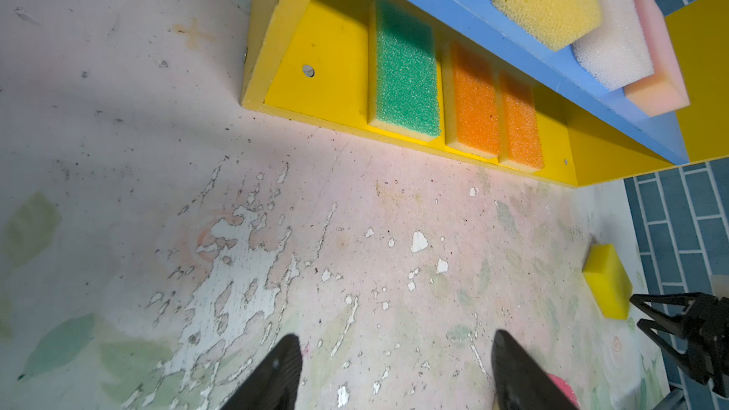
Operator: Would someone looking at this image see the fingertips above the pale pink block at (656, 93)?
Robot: no
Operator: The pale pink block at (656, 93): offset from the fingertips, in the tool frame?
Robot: right by 23.4 cm, then up by 3.9 cm, then forward by 19.0 cm
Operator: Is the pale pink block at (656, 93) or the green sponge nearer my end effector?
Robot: green sponge
